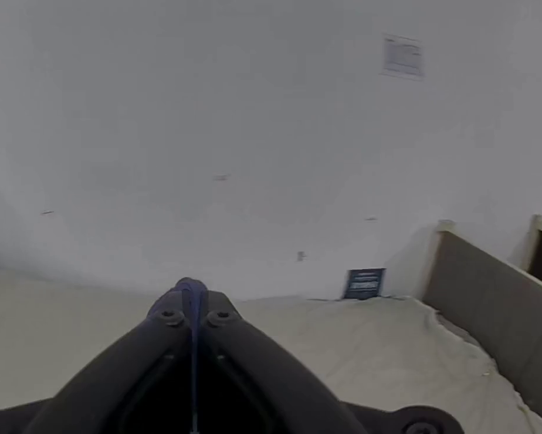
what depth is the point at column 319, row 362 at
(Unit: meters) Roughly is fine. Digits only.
1.0
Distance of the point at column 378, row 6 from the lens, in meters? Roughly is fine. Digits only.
1.1
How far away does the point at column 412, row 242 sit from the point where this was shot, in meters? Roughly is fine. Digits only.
1.4
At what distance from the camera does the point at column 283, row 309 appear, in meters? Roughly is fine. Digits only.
1.2
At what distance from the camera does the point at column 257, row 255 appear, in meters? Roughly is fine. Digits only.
1.3
